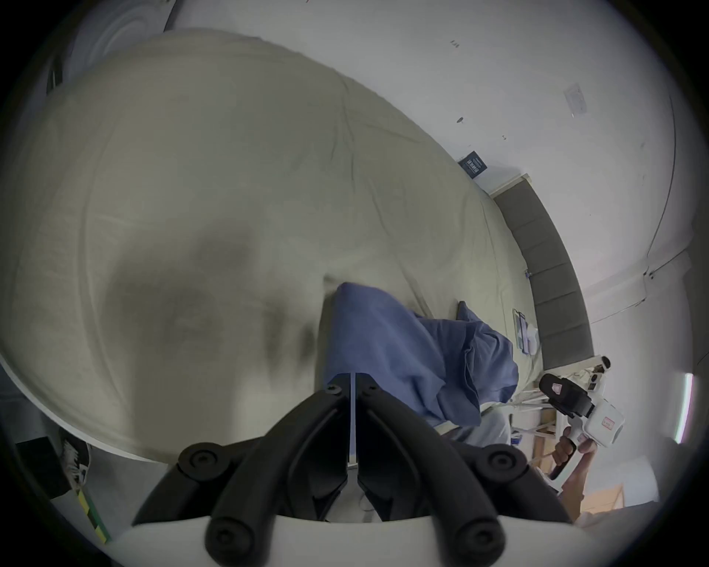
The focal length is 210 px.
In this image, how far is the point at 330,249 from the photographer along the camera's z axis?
21.2 centimetres

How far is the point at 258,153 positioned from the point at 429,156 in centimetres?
56.7

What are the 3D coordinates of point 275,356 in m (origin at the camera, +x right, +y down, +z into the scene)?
(-0.061, 0.056, 0.149)

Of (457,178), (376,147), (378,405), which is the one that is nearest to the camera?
(378,405)

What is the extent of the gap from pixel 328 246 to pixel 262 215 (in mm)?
73

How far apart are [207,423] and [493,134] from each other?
4.945ft

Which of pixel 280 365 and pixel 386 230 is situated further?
pixel 386 230

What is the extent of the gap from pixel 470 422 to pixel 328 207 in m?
0.31

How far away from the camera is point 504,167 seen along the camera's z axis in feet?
3.33

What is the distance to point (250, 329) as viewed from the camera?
144 millimetres

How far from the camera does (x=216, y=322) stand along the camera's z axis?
0.425 feet

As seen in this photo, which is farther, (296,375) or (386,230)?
(386,230)

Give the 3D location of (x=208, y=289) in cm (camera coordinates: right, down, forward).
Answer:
(-10.9, 0.4, 13.2)

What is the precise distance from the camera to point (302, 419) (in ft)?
0.21

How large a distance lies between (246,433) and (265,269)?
5.16 inches

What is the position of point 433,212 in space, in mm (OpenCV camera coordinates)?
(163, -151, 402)

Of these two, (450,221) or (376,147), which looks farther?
(450,221)

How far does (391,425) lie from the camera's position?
63 millimetres

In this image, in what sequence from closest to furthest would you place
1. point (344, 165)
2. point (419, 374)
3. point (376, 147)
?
point (419, 374) < point (344, 165) < point (376, 147)

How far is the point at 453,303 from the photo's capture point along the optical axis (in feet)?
1.10

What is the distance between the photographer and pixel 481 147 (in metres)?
0.93

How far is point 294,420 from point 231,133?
280 millimetres

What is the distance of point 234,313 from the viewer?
14.0 centimetres
